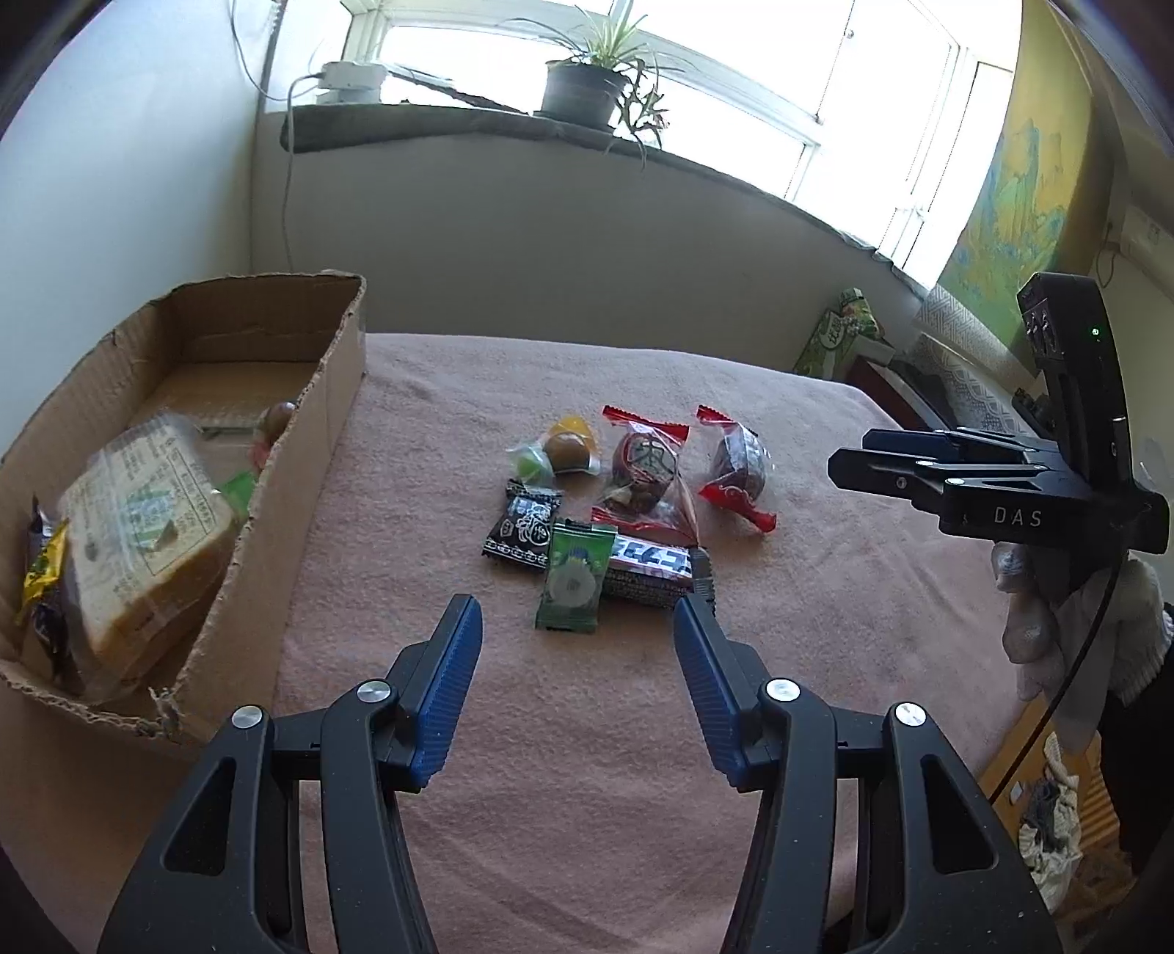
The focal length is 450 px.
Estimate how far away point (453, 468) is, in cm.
22.6
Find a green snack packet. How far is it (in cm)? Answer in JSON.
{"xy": [580, 548], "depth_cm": 17.5}
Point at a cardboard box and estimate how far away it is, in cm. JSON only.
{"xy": [221, 349], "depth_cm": 22.9}
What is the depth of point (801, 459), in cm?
32.3
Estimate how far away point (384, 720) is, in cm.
7.1
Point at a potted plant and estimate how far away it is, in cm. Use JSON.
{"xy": [580, 97], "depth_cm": 51.6}
